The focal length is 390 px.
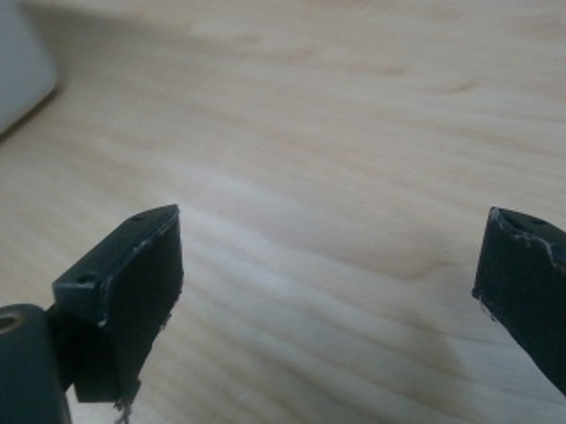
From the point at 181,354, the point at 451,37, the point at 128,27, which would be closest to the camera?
the point at 181,354

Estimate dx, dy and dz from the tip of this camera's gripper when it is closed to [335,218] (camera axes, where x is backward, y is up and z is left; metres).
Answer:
(-0.033, 0.004, -0.008)

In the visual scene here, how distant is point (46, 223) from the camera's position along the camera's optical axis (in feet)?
0.521

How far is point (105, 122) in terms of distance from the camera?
0.193 meters

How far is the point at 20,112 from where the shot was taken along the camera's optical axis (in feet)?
0.634

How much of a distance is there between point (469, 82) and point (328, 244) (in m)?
0.113

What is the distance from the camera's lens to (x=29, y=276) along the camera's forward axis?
14.5cm

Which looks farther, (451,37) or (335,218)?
(451,37)

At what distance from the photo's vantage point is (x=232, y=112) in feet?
0.613

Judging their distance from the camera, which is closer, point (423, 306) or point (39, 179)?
point (423, 306)

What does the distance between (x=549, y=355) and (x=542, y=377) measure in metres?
0.045

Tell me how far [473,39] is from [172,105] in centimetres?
16.2

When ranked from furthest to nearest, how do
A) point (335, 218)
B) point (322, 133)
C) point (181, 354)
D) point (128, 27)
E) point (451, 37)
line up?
point (128, 27), point (451, 37), point (322, 133), point (335, 218), point (181, 354)

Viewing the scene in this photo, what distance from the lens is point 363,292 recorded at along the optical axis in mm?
126

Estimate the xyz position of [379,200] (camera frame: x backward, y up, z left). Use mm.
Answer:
(-147, 4, -37)

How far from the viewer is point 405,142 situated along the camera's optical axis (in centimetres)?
16.3

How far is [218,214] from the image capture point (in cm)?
15.2

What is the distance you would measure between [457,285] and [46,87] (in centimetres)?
21.5

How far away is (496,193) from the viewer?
143 millimetres

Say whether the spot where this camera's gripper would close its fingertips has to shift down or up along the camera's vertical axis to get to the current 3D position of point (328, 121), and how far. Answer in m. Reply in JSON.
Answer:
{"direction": "up", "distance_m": 0.048}

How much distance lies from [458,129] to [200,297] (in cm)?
12.7

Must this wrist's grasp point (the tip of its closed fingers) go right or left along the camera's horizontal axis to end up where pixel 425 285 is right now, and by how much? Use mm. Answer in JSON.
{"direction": "right", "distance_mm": 36}

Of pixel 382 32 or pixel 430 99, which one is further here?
pixel 382 32

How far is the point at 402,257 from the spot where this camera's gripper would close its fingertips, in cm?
3.7

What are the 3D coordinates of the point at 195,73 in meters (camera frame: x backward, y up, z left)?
(-0.210, 0.076, 0.048)

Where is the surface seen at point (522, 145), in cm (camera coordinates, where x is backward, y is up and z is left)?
(-15.6, 2.7, -9.9)

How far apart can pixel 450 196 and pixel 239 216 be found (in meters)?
0.081
